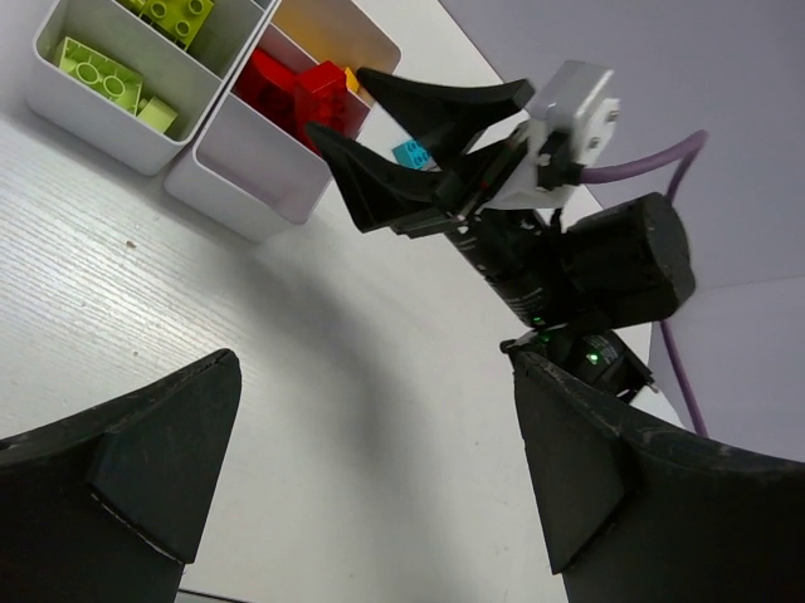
<question>Determine whether the green brick at pixel x=102, y=74 lies to the left or right of the gripper fingers in image coordinates.</question>
<answer>Left.</answer>
<question>Gripper fingertips to the white tray at pixel x=189, y=81, straight line: at most 0.2 meters?</question>
<answer>No.</answer>
<question>If the camera-carrying gripper advances 0.37 meters, do the fingertips stop short of the point even with the green brick at pixel x=102, y=74?</question>
<answer>No.</answer>
